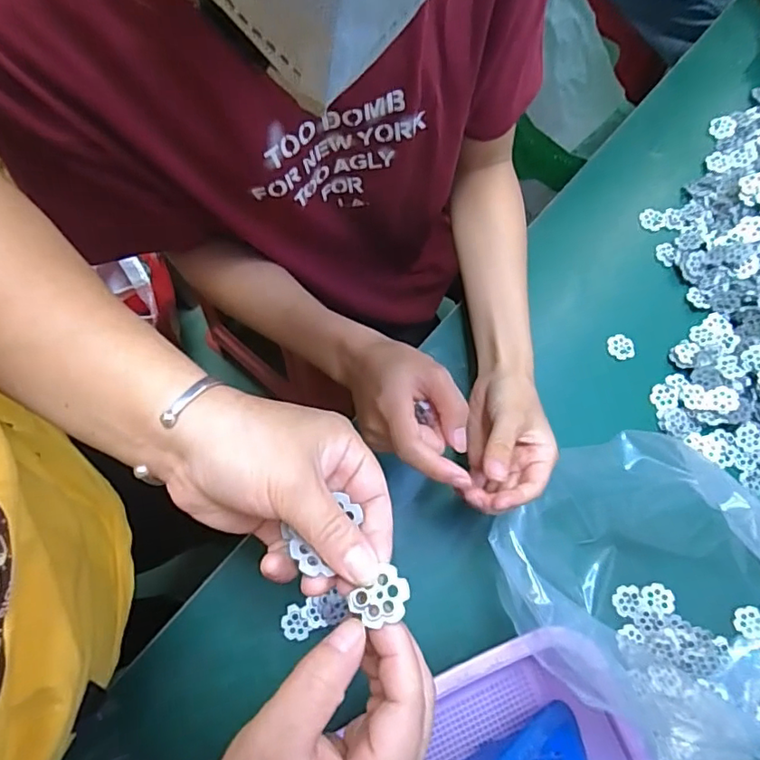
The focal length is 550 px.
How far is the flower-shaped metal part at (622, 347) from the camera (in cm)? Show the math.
Edges: (606, 347), (634, 347)
Physical span: about 2.8 cm
Span in pixels = 634 - 606 = 28 px
Distance = focal length * physical span / span in pixels = 550 * 2.8 / 28 = 55.0 cm
